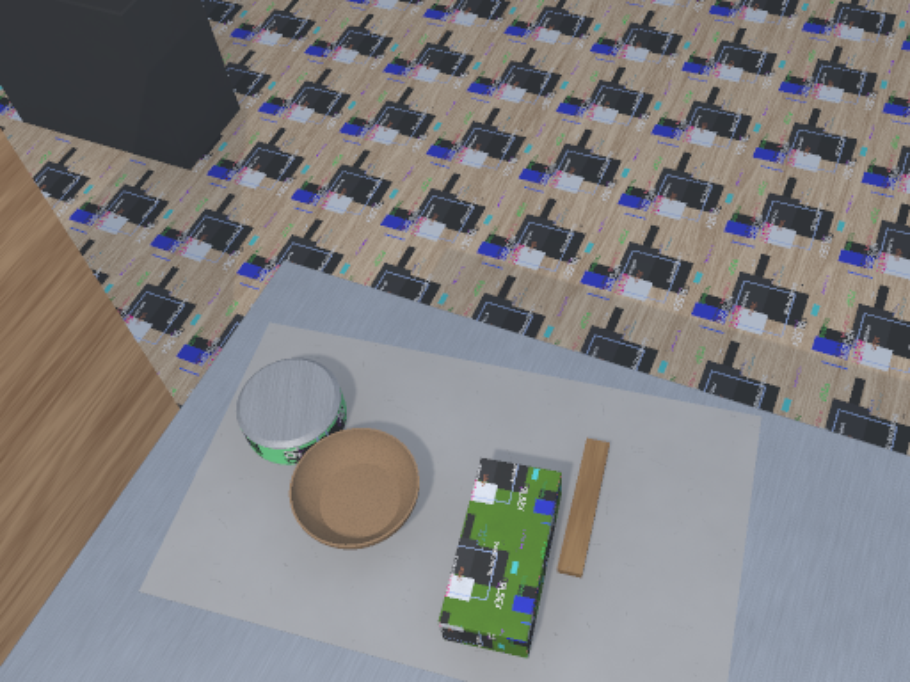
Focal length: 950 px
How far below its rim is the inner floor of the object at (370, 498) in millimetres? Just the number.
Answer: 25
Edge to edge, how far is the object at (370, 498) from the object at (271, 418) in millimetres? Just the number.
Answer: 5
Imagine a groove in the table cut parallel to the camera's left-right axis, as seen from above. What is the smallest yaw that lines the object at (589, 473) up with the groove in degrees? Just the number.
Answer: 74
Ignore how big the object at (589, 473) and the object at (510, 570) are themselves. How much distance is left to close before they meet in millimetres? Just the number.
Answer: 8
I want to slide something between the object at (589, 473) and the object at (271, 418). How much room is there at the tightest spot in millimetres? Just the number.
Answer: 193
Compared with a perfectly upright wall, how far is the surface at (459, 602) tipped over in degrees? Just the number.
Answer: 90
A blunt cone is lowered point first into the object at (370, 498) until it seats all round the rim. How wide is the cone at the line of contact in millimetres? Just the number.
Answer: 95
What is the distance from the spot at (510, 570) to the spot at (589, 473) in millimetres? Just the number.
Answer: 112
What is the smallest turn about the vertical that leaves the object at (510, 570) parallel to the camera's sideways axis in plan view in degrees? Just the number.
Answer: 76
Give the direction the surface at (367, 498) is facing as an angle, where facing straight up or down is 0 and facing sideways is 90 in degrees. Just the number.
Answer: 0
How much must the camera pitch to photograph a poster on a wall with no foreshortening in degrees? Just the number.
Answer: 54
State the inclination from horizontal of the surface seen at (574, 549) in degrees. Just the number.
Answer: 1
